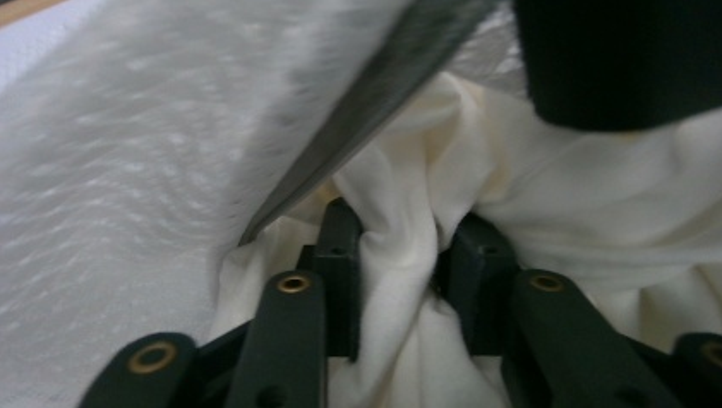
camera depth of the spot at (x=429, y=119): 9.0 cm
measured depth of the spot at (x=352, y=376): 7.8 cm
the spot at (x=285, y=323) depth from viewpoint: 6.2 cm
